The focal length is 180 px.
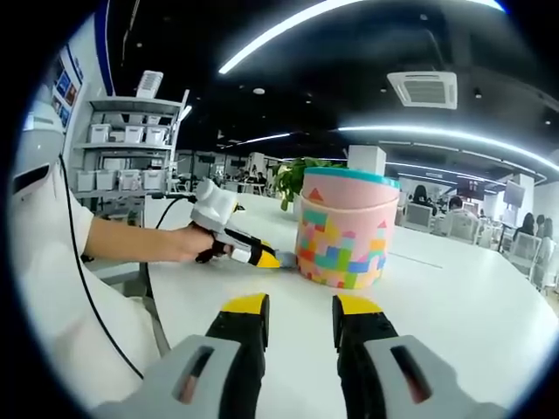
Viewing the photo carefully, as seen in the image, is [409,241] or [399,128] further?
[399,128]

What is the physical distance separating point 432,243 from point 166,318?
964 millimetres

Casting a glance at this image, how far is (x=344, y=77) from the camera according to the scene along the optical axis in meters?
2.14

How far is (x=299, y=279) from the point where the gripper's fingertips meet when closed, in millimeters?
202

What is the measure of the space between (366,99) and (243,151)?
441.8cm

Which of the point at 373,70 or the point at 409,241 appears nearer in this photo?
the point at 409,241

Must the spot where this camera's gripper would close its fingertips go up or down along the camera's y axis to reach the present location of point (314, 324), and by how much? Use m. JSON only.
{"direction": "down", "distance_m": 0.087}

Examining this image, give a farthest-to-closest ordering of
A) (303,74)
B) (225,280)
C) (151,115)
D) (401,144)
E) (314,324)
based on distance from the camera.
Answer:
(401,144)
(303,74)
(151,115)
(225,280)
(314,324)

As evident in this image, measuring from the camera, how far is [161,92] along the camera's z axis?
2.55 meters

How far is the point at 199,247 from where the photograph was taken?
0.28 metres

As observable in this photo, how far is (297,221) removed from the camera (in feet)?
2.75

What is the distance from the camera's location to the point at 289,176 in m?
0.76

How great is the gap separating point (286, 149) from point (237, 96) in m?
2.80

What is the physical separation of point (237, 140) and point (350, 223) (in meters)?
6.12

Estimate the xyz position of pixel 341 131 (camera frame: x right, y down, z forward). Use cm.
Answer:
(132.8, -227.0, 460.4)

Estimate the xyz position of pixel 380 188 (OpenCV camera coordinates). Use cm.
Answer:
(13.7, -3.9, 26.7)

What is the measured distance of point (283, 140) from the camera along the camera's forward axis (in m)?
5.60

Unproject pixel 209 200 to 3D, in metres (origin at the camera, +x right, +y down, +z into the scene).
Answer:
(-0.135, -0.021, 0.269)

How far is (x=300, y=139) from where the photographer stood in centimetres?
560.0

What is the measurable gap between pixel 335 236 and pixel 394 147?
233.47 inches

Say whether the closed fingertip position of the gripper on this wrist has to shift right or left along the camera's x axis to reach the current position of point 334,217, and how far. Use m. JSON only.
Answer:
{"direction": "right", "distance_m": 0.052}

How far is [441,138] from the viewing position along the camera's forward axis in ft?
10.49

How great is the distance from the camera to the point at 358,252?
28.5cm

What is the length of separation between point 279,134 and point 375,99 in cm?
330.5

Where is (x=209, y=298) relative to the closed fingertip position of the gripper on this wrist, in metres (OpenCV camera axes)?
(-0.132, 0.066, 0.092)

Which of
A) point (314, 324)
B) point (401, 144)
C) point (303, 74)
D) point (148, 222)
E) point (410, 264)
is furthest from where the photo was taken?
point (401, 144)

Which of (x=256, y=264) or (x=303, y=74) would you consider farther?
(x=303, y=74)
